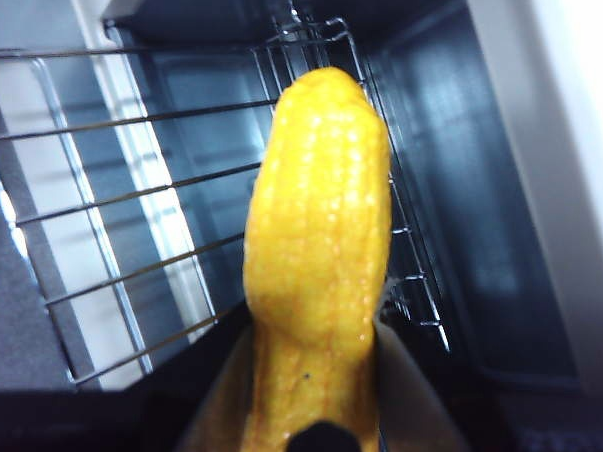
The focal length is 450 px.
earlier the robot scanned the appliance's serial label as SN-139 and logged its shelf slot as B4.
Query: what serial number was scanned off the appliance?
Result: SN-139
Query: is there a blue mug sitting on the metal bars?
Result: no, there's no mug there
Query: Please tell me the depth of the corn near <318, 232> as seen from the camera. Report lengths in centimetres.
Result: 10.3
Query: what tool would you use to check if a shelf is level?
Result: a spirit level
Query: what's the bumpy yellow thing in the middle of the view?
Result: an ear of corn
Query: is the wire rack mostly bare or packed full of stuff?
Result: the wire rack is mostly bare.
